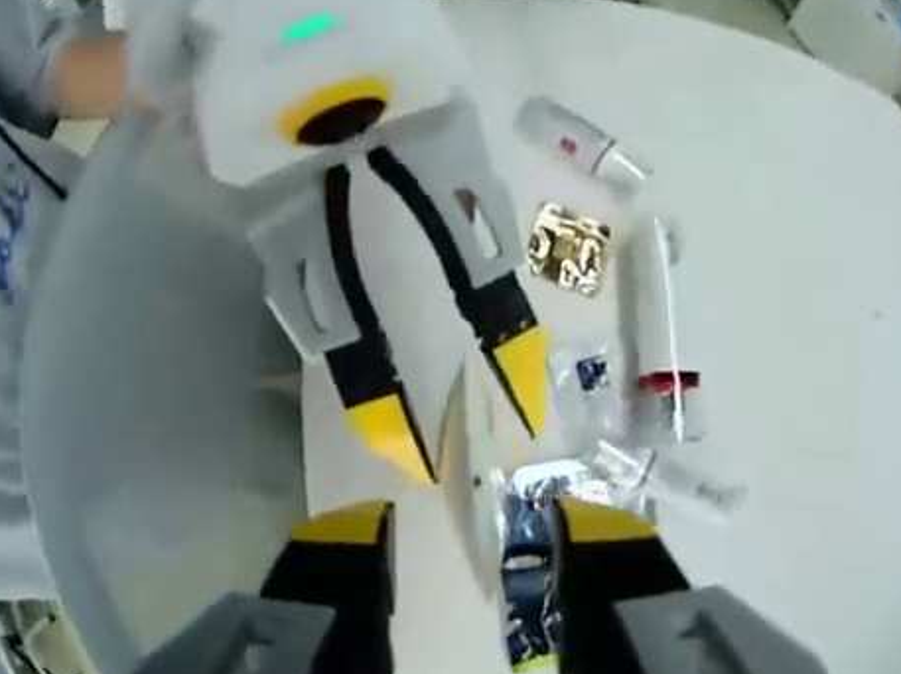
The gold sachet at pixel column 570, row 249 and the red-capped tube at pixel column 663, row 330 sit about 9.5cm from each other.
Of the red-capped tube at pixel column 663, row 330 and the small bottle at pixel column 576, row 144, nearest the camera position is the red-capped tube.
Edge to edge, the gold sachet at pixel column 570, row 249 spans 6.6cm.
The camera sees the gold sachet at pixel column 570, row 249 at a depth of 31.1cm.
